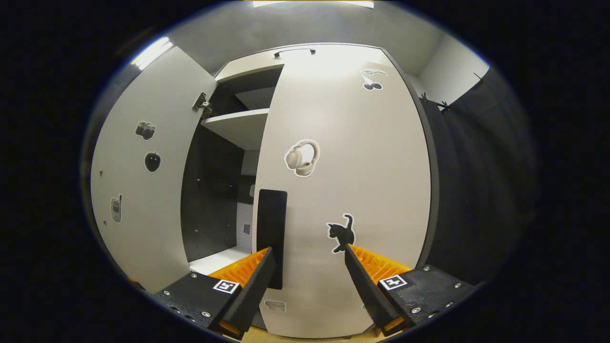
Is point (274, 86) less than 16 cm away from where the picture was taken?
no
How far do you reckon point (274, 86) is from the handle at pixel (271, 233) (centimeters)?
42.6 cm
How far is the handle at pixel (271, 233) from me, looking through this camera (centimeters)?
16.8 cm
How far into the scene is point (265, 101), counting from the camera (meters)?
0.454 m
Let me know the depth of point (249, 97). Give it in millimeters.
423 mm
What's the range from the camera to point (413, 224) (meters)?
0.166 m
